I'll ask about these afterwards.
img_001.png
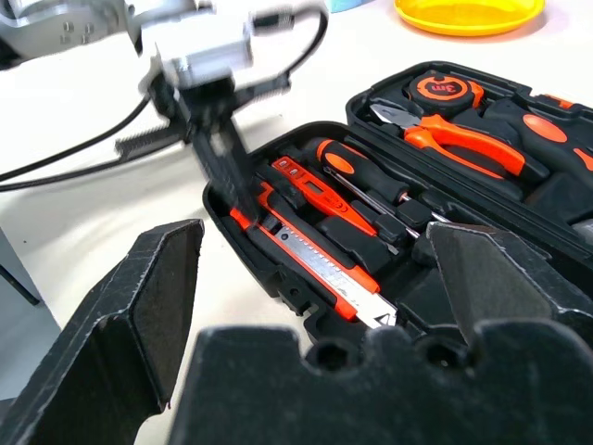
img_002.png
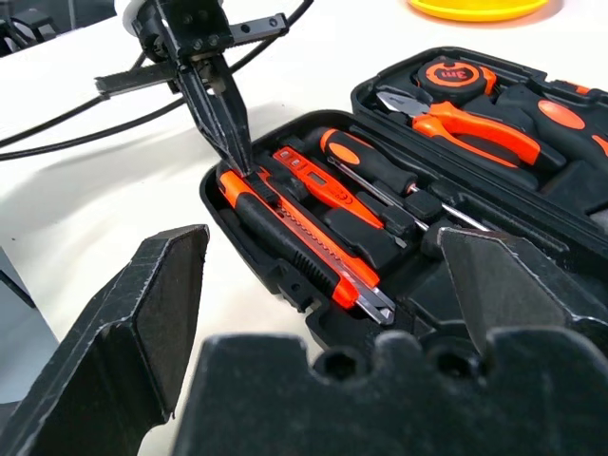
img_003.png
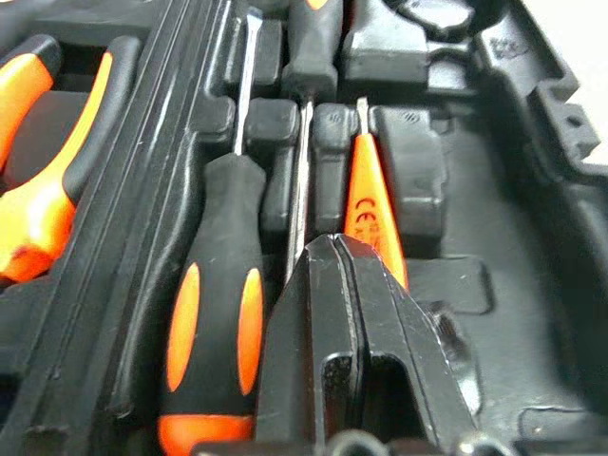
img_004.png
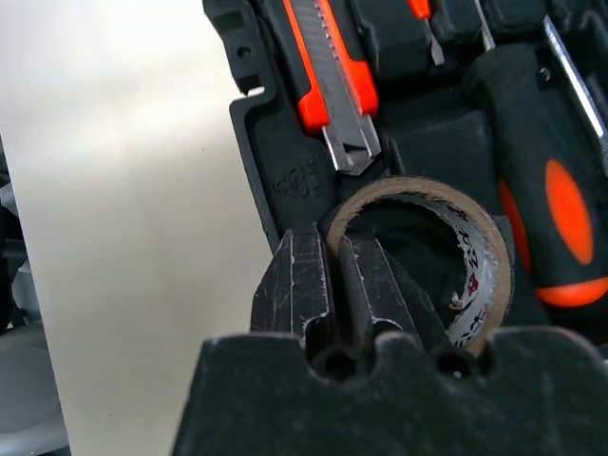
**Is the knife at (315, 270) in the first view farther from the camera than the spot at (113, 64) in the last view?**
yep

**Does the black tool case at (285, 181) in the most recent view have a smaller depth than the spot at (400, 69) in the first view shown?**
yep

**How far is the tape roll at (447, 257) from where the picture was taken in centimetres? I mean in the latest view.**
11.8

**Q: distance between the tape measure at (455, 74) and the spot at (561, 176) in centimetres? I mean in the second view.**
12.9

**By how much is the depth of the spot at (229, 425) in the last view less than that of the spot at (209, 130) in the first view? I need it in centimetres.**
18.1

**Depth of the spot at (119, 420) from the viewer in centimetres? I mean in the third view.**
7.8

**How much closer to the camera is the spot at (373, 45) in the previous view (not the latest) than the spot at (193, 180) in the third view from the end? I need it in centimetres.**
15.5

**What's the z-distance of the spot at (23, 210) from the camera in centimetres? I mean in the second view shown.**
29.4

